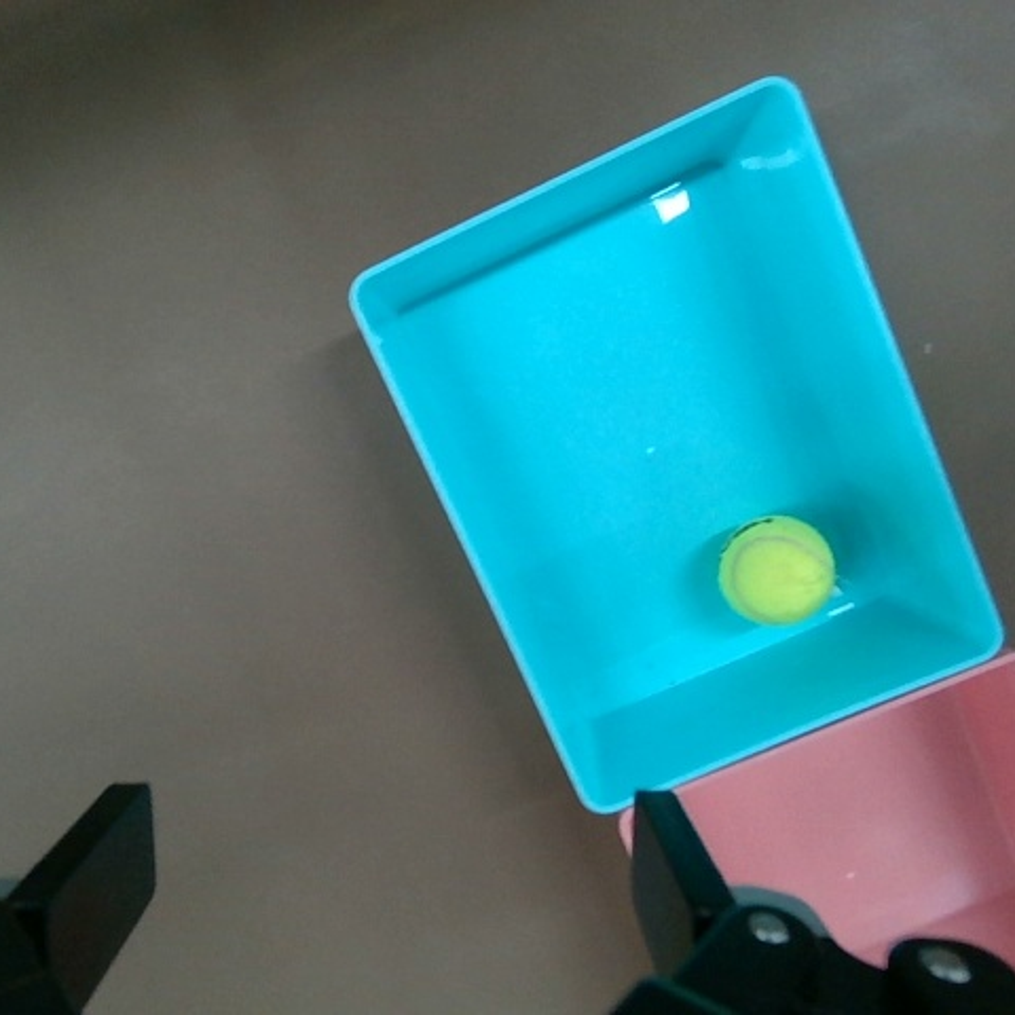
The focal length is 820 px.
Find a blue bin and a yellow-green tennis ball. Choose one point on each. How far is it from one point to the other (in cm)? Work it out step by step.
Blue bin: at (639, 360), depth ≈ 51.2 cm
Yellow-green tennis ball: at (774, 559), depth ≈ 47.1 cm
Gap in the image plane ≈ 14.0 cm
Depth gap = 51.2 - 47.1 = 4.1 cm
Distance = √(gap in the image plane² + depth gap²) = √(14.0² + 4.1²) = 14.6 cm
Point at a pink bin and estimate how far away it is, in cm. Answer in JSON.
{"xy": [935, 815], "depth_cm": 54.8}
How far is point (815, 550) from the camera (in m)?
0.47
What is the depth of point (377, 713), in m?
0.55
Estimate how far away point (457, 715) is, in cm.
55.0
